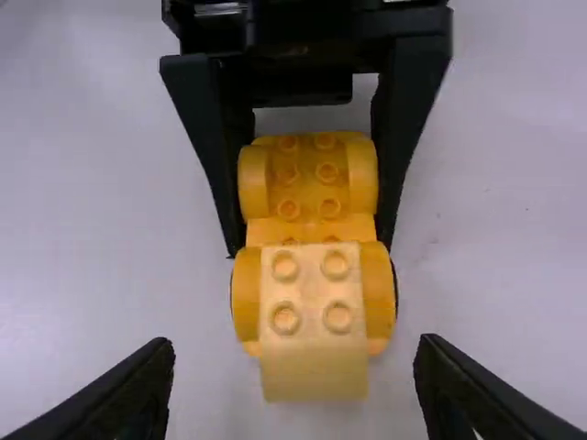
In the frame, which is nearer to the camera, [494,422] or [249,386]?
[494,422]

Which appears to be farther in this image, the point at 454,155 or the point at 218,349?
the point at 454,155

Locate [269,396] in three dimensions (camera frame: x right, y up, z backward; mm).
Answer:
(-8, -54, -112)

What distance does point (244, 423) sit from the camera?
0.132m

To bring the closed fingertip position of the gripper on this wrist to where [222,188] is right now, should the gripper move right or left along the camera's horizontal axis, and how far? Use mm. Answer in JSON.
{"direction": "left", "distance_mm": 28}

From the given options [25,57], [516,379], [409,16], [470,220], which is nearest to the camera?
[409,16]

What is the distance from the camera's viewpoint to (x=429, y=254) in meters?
0.157

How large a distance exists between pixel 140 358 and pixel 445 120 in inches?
7.12

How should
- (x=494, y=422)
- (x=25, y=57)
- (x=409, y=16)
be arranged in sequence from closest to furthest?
(x=494, y=422) → (x=409, y=16) → (x=25, y=57)

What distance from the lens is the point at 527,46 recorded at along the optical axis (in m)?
0.211

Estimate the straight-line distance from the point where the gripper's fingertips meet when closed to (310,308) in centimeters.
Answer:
1.9

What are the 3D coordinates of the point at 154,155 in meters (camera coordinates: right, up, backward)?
(-0.077, 0.038, -0.197)

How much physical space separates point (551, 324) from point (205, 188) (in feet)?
0.534

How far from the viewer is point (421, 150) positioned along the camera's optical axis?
0.182 meters

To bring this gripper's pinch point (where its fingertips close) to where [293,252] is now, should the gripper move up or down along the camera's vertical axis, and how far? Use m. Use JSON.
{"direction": "up", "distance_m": 0.026}

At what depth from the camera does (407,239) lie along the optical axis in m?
0.161

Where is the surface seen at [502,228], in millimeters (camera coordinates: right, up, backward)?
(92, -2, -159)

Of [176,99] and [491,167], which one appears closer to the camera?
[176,99]

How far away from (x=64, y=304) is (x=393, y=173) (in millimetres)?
153

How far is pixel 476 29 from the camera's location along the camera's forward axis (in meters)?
0.222

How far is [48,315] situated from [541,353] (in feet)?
0.673

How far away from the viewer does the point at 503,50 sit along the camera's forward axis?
0.211m

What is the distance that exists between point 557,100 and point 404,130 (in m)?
0.129

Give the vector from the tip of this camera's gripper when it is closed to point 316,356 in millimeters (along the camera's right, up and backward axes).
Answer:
(6, -5, -12)

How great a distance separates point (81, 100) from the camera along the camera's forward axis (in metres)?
0.224

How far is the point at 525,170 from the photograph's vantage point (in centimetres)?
17.2

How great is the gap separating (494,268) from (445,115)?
0.087 meters
